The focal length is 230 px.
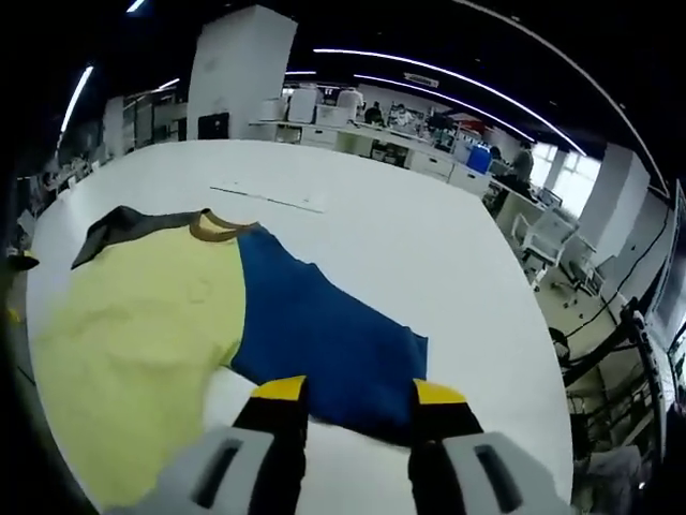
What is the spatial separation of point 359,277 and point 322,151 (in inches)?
30.60

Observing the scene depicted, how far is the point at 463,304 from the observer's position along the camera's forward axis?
28.8 centimetres

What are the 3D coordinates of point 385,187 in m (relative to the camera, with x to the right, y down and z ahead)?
(0.089, -0.246, 0.599)

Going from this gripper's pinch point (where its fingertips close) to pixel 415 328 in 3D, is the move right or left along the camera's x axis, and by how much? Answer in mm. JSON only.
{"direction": "right", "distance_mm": 57}

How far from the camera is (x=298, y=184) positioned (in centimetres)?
50.4

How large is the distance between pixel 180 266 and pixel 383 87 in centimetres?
652.0

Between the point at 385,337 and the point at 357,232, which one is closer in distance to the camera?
the point at 385,337

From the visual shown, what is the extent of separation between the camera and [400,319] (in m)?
0.247

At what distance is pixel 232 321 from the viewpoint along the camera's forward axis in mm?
190

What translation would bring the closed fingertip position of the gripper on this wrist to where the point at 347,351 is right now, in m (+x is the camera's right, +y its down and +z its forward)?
(-0.017, 0.012, 0.062)

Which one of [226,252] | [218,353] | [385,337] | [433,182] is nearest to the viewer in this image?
[218,353]

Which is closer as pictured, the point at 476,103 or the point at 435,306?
the point at 435,306

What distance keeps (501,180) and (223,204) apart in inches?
100.19

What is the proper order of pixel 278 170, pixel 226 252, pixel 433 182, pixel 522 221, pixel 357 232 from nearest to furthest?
pixel 226 252
pixel 357 232
pixel 278 170
pixel 433 182
pixel 522 221

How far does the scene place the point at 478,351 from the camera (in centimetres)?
22.8

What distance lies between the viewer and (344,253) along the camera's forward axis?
321 millimetres

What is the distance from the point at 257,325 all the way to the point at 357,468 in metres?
0.153

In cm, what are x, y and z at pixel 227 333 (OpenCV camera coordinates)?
(-11.5, 5.3, 17.8)

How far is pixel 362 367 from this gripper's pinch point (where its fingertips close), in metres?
0.055

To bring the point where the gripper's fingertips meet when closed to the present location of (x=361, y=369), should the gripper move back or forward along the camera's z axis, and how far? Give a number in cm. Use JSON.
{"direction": "forward", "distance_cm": 4.8}

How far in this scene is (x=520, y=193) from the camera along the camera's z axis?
71.01 inches

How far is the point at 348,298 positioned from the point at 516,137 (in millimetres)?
6569

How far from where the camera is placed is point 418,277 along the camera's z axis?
1.030ft

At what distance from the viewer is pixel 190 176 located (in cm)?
47.9

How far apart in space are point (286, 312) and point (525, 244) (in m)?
2.115

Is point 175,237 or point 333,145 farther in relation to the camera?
point 333,145

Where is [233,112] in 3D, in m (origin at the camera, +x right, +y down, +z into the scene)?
(-1.432, -1.928, 1.870)
